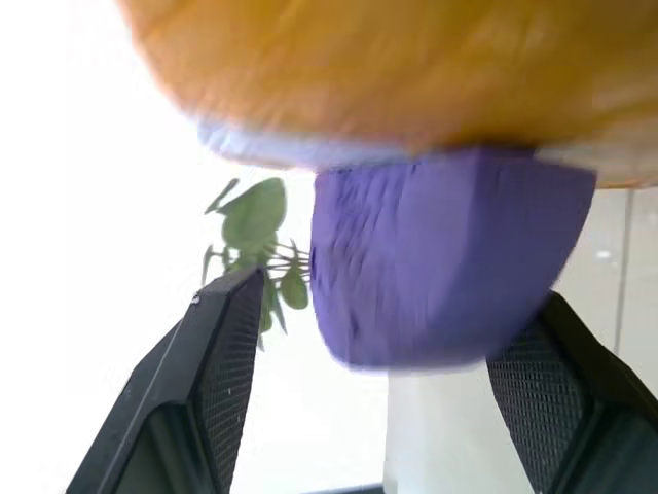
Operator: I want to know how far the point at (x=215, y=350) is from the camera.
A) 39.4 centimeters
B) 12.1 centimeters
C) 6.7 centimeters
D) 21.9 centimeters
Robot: C
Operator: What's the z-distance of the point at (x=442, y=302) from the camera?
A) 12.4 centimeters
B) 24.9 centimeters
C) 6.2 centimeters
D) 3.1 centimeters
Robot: C
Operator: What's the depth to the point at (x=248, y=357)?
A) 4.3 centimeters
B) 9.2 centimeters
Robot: B
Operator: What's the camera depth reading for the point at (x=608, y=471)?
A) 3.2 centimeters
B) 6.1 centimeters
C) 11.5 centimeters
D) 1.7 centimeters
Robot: B
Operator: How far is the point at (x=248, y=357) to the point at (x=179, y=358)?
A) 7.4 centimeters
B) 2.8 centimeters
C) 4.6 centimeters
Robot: B
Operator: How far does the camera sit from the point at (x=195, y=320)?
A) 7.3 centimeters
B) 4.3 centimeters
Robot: A
